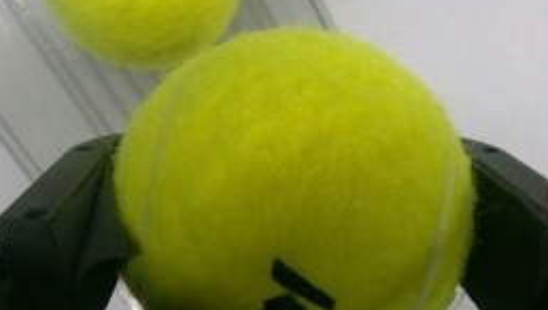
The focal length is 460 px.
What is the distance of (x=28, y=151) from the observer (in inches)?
7.94

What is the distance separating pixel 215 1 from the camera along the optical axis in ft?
0.486

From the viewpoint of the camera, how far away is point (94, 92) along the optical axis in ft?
0.659

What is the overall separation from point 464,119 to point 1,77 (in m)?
0.209

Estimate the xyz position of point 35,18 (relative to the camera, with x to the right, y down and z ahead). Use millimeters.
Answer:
(-99, -57, 193)

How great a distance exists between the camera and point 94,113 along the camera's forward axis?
20.2 centimetres

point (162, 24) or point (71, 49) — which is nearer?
point (162, 24)

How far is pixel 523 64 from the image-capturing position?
0.222 metres

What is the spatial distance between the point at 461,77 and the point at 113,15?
0.515 ft

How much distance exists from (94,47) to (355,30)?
0.370ft

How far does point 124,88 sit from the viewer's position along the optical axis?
0.663 feet

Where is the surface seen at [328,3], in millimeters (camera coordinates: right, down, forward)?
(23, -65, 206)

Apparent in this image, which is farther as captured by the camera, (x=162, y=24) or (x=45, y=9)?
(x=45, y=9)

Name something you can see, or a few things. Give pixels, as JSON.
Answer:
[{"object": "fuzzy yellow tennis ball", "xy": [292, 204]}]

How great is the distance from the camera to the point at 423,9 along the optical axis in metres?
0.212

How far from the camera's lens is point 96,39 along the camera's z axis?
0.146 meters
